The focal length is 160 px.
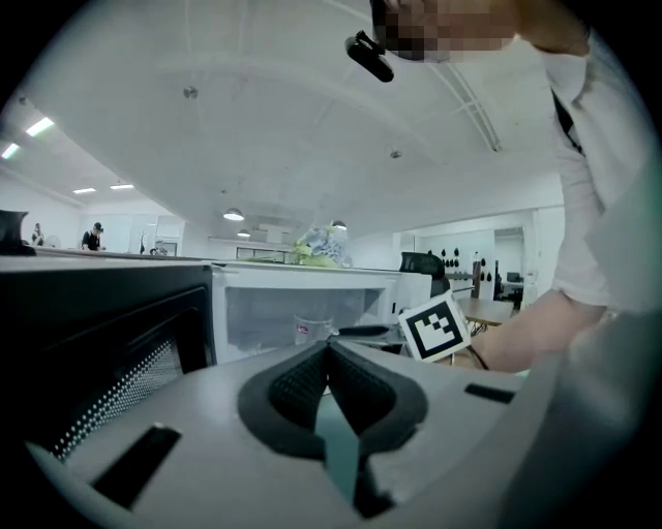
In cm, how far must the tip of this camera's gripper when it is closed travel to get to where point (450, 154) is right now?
434.0

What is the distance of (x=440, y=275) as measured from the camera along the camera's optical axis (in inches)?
35.43

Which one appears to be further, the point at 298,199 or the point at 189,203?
the point at 298,199

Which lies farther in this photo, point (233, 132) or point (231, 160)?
point (231, 160)

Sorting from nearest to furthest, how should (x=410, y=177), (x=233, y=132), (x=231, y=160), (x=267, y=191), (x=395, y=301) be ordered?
1. (x=395, y=301)
2. (x=233, y=132)
3. (x=231, y=160)
4. (x=410, y=177)
5. (x=267, y=191)

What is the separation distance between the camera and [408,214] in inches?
150.04

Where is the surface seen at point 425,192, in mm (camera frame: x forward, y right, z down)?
(3299, 2333, -1757)

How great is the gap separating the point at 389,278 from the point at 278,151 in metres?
3.923

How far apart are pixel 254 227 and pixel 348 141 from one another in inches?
207.69

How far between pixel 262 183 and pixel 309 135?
7.195ft

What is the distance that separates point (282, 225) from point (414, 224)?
5.439 metres

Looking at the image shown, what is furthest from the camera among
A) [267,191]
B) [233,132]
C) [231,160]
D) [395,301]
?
[267,191]

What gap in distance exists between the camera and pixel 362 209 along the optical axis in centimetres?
540.4

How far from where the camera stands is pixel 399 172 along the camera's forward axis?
11.649 ft

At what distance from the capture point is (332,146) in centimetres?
289.7

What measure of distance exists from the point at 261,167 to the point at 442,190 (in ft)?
14.567

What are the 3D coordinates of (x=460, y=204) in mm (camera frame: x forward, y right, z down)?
(2629, 2763, -1275)

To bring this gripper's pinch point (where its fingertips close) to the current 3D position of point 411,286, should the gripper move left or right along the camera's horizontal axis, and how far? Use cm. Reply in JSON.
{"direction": "right", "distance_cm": 16.5}

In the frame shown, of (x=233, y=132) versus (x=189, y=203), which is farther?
(x=189, y=203)

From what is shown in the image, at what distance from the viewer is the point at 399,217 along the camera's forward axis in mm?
4061

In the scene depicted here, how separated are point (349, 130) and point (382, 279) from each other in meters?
3.387

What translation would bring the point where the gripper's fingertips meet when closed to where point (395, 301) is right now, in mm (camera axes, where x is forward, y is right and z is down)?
(207, 132, 27)

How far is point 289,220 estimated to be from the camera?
669.7 centimetres

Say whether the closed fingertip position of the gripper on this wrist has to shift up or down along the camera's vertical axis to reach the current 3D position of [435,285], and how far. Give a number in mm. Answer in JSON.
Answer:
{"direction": "down", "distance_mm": 90}

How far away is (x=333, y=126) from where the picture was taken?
7.781 feet

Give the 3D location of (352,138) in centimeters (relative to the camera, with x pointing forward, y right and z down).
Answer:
(265.9, 43.5, -254.9)

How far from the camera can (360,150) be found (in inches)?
116.72
